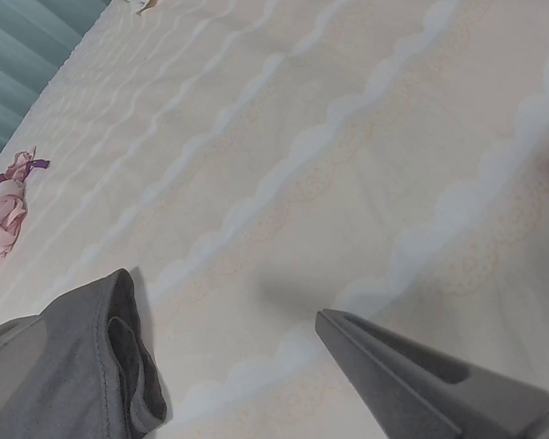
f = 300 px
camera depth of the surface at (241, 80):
216 millimeters
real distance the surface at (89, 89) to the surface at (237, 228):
470 millimeters
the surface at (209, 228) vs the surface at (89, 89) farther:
the surface at (89, 89)
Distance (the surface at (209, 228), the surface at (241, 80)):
120 millimeters
